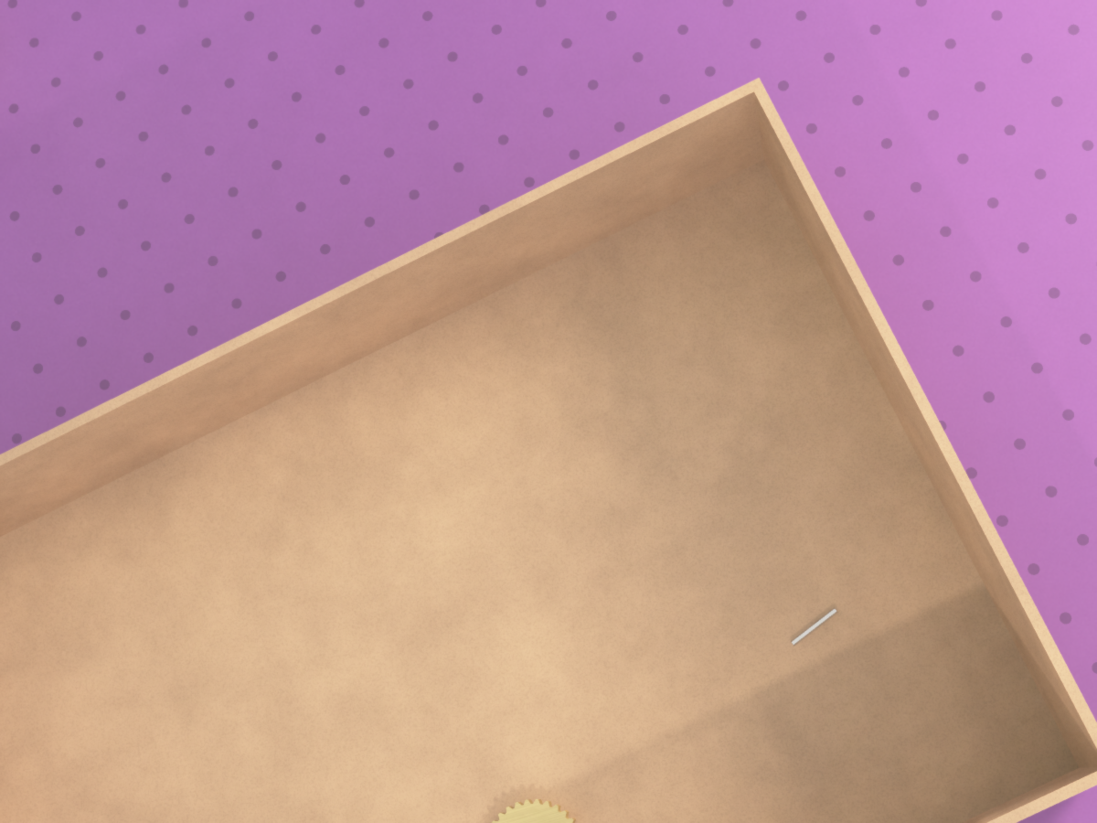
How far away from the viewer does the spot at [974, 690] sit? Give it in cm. approximately 107.1 centimeters
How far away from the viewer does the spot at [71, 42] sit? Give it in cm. approximately 123.1 centimeters
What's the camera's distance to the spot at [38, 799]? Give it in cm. approximately 114.1 centimeters
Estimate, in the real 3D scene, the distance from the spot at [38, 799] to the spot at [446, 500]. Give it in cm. approximately 29.7 centimeters
